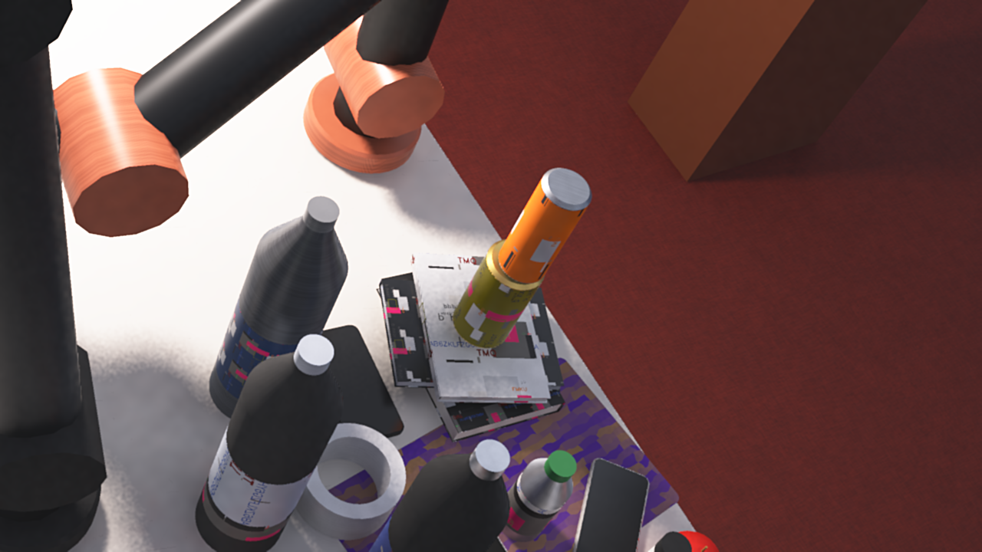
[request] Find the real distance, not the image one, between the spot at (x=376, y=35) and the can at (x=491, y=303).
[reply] 0.34 metres
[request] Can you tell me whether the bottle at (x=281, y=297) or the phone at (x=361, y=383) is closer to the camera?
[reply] the bottle
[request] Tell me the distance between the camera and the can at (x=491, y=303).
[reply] 1.51 metres
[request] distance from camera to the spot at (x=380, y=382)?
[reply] 1.55 metres
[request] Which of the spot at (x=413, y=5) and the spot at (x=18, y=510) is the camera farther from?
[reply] the spot at (x=413, y=5)
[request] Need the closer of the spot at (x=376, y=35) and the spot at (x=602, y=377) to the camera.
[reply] the spot at (x=376, y=35)
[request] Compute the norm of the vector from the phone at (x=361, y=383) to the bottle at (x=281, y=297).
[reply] 0.26 metres
